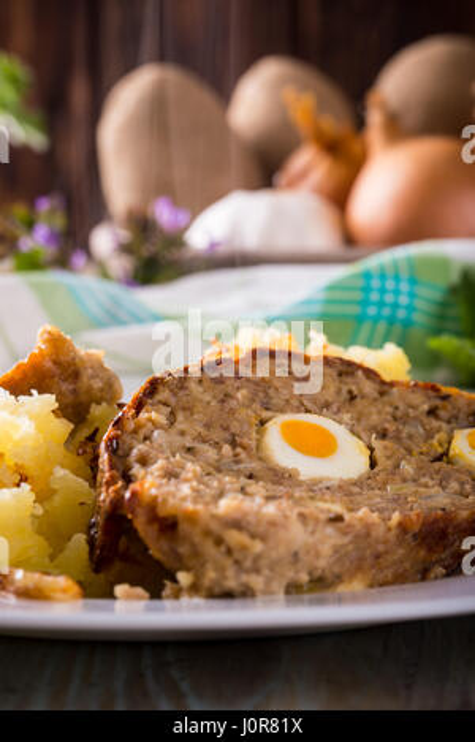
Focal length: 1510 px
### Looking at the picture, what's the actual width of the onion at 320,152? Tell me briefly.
Something like 4.5cm.

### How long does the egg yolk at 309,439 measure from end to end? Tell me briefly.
1.5cm end to end.

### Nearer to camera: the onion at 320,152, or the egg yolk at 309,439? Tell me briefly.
It's the egg yolk.

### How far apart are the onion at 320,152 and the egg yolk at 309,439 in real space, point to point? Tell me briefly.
Around 42.0cm.

